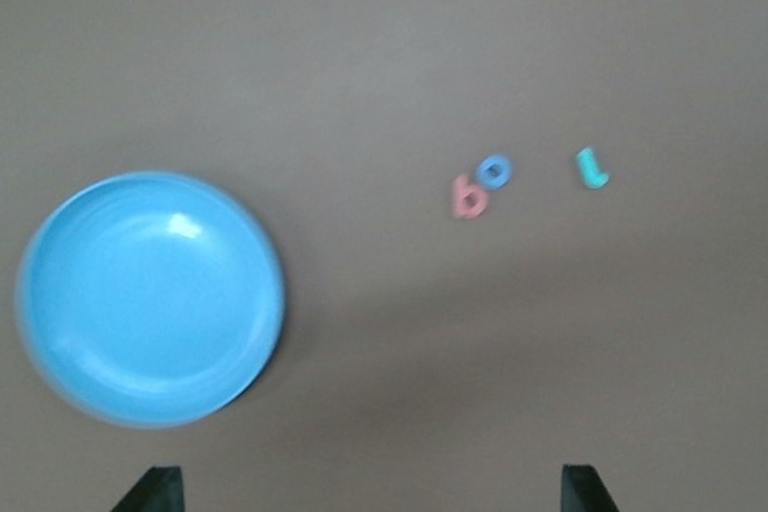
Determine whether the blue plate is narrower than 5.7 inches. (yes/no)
No.

